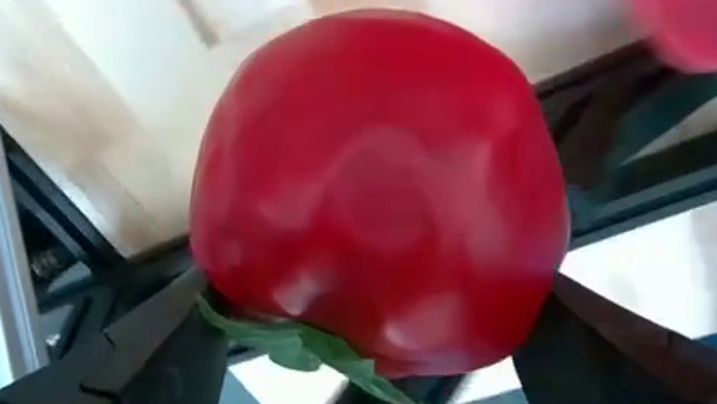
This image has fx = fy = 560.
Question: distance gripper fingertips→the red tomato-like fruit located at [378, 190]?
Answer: about 3.4 centimetres

